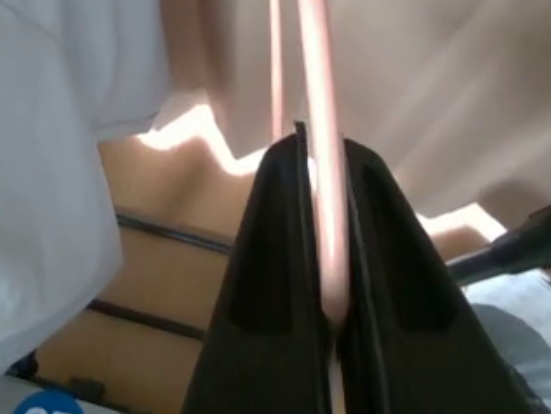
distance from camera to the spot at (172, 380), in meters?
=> 1.011 m
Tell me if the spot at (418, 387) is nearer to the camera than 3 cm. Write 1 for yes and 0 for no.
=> 0
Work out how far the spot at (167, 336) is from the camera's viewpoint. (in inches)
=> 40.3 in
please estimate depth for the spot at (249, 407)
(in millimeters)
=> 76 mm
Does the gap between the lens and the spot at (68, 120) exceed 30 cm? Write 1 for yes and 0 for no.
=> 1
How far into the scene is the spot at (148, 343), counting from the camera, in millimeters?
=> 1018 mm
